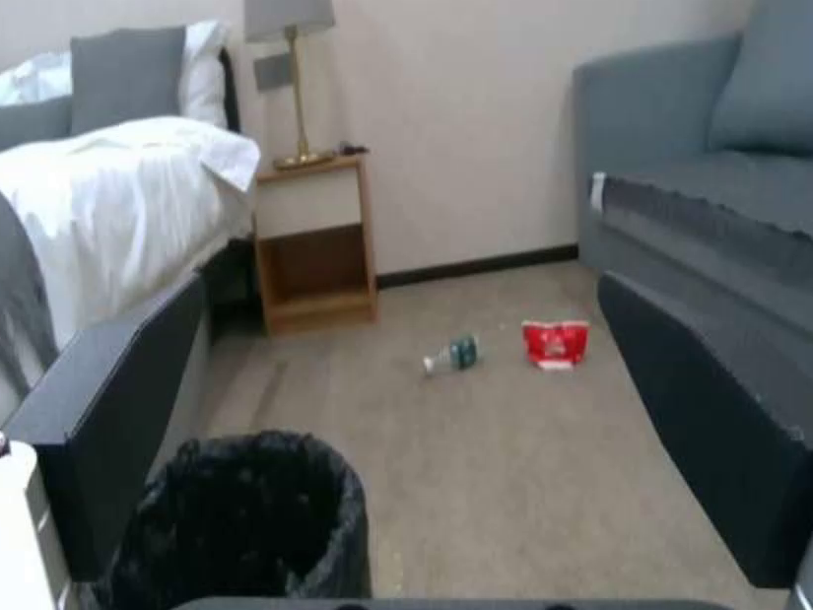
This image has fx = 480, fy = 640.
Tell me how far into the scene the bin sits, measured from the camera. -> 0.58 meters
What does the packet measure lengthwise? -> 0.15 meters
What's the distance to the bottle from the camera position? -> 1.31 meters
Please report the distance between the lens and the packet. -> 1.24 meters
